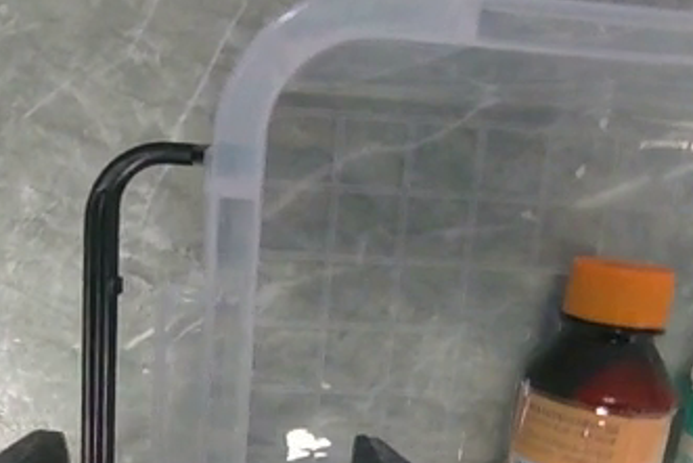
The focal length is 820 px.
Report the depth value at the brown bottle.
Maybe 9.1 in.
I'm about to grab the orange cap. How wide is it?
It's about 0.7 in across.
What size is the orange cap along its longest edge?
I make the orange cap about 1.1 in.
